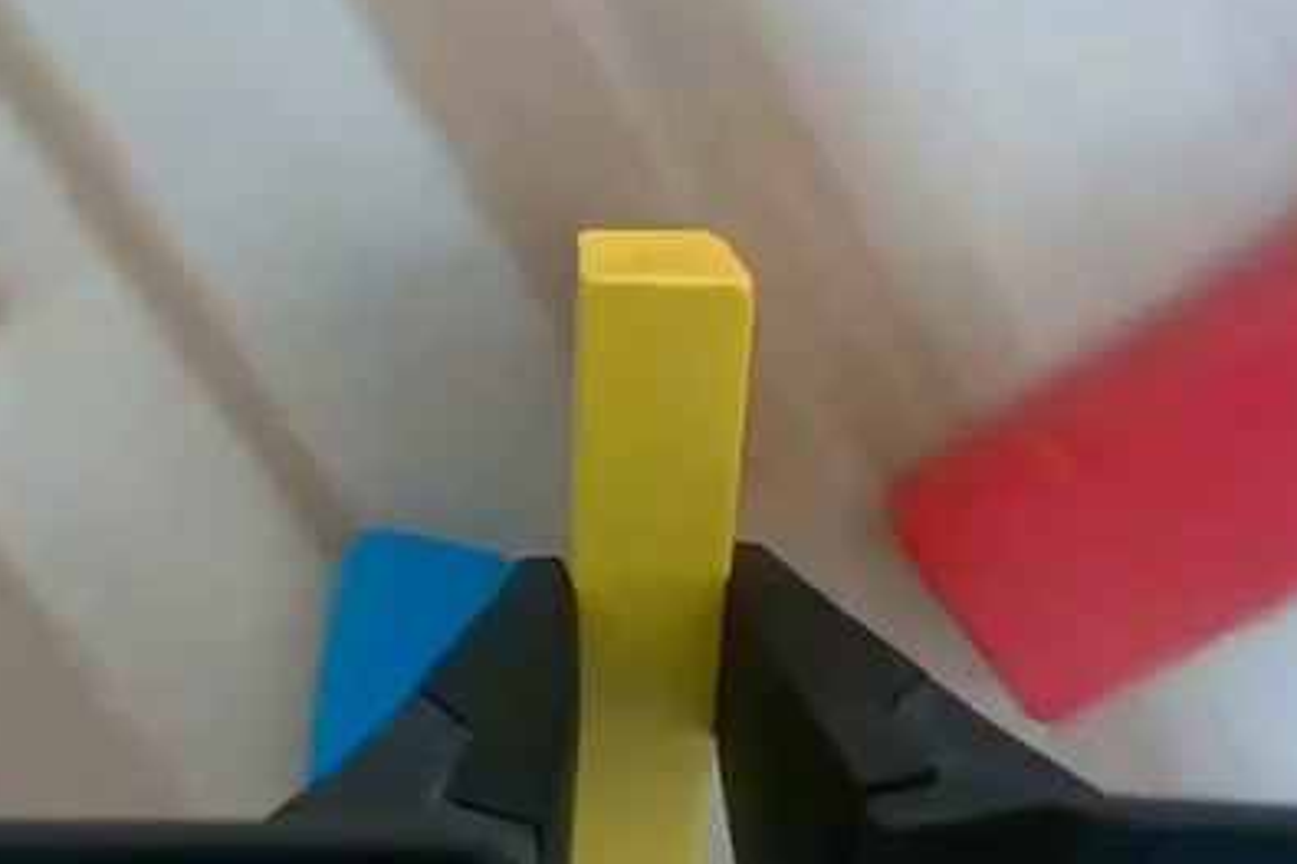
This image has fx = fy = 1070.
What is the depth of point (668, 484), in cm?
9.3
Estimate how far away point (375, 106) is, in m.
0.118
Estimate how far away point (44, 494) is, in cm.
14.5
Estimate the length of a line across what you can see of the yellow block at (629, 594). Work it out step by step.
Actual size: about 1.3 cm
Edges: (579, 593), (720, 596)
Size in the image = sqrt((720 - 579)^2 + (596 - 593)^2) = 141 px
